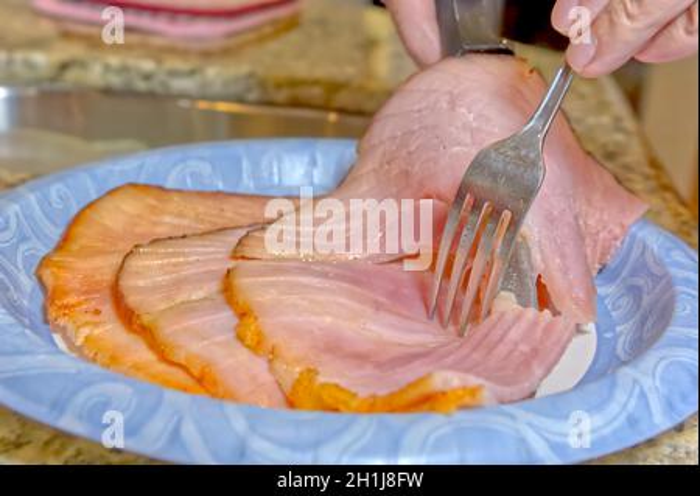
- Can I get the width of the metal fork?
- 1.0 inches.
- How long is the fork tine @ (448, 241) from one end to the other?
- 2.0 inches.
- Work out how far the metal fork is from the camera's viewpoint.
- 24.7 inches.
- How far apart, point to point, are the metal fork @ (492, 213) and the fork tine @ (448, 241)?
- 0.8 inches.
